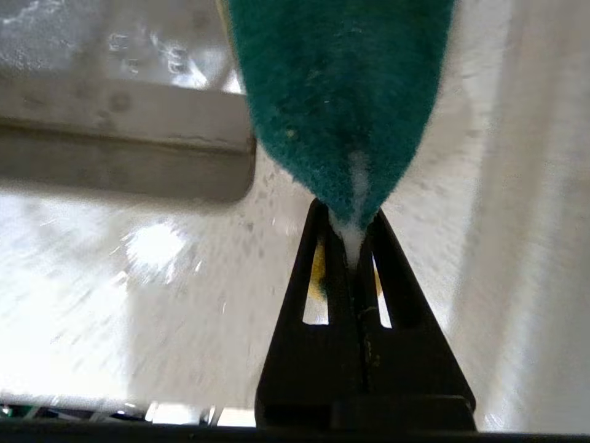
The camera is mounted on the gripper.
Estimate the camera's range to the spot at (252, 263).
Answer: 18.0 cm
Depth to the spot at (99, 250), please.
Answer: 18.1 cm
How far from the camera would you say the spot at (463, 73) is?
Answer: 18.4 cm
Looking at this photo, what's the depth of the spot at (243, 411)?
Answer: 19.5 cm
